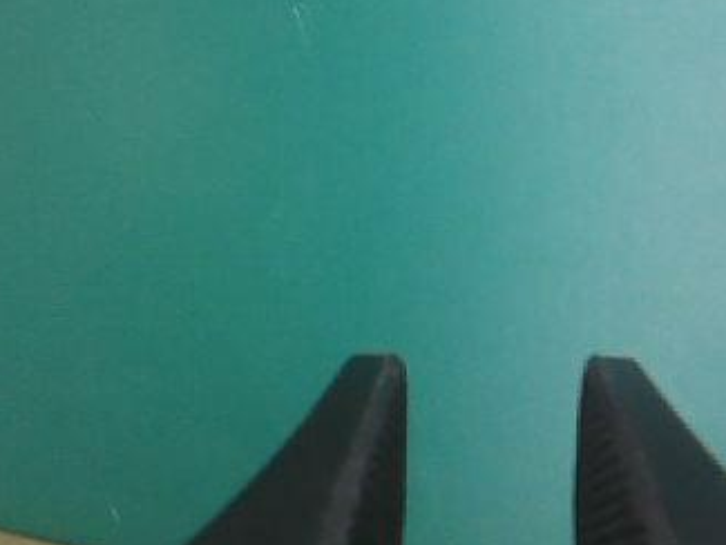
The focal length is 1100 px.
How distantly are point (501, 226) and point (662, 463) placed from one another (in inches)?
8.78

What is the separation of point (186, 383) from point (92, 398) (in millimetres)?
33

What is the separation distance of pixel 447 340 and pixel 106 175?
135mm

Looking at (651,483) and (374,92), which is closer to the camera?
(651,483)

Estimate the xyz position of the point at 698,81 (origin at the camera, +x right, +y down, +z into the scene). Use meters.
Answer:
(0.094, -0.053, 0.299)

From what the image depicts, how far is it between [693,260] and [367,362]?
0.20 metres

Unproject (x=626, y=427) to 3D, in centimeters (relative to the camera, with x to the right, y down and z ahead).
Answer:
(2.4, 1.4, 10.1)

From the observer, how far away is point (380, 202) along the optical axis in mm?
333

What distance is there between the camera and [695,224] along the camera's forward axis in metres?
0.29

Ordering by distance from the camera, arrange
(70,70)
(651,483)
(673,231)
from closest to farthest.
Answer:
(651,483) < (673,231) < (70,70)

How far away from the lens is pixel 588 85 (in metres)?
0.31

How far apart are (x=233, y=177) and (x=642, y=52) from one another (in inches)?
5.30

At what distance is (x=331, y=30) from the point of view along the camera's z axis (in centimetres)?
35.1

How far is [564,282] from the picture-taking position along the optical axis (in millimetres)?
305

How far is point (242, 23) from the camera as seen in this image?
36.5 cm

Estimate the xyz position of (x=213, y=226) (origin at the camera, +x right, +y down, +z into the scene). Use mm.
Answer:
(-47, -15, 356)

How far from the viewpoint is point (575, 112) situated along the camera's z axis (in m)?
0.31

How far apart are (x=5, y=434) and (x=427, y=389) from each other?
143mm

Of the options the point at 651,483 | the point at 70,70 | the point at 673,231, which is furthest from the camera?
the point at 70,70

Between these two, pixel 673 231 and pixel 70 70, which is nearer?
pixel 673 231

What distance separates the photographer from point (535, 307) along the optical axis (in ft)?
1.01

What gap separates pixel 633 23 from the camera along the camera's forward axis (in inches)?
12.20

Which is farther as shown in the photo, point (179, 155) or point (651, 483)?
point (179, 155)
